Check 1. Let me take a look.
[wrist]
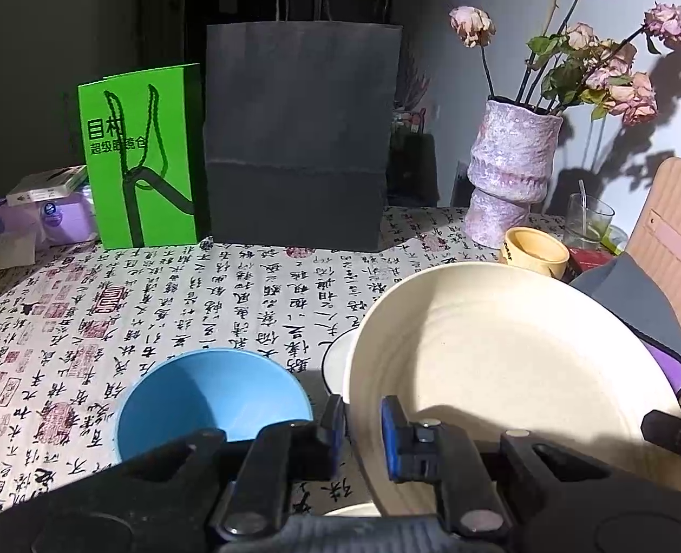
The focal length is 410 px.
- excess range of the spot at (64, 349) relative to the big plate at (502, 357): 7.9 inches.
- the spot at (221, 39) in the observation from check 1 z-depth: 18.7 inches.
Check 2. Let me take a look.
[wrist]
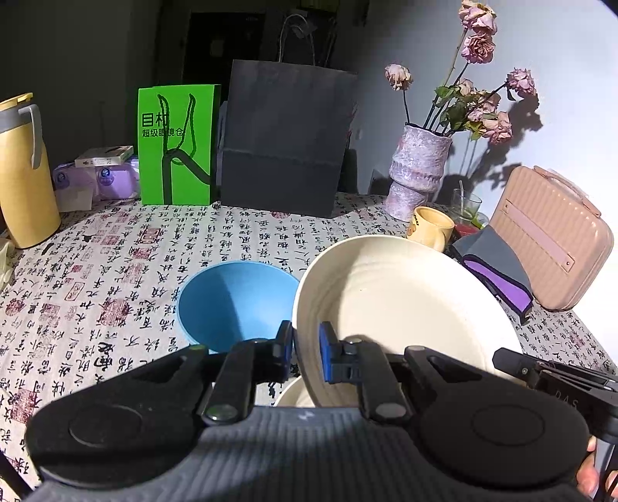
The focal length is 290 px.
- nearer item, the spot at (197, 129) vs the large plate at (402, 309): The large plate at (402, 309).
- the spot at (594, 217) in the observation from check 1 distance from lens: 23.8 inches.
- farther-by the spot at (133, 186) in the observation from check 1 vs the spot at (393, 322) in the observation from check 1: 14.3 inches.
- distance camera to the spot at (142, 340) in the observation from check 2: 12.9 inches.
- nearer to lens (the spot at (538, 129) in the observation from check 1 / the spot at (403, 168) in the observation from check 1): The spot at (538, 129) in the observation from check 1.
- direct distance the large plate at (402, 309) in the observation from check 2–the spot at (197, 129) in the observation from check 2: 22.1 inches.
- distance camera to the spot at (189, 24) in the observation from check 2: 126.5 inches.
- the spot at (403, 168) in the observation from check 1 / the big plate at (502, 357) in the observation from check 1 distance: 82.2 inches.
